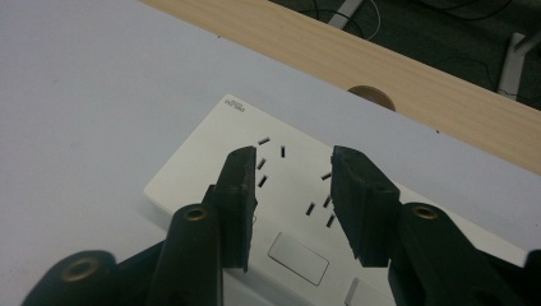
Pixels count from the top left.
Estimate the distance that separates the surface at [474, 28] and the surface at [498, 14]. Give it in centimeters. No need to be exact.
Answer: roughly 21cm
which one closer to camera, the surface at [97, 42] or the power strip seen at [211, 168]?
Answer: The power strip seen at [211, 168] is closest.
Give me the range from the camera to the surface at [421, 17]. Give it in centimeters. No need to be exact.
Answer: I'd say 132cm.
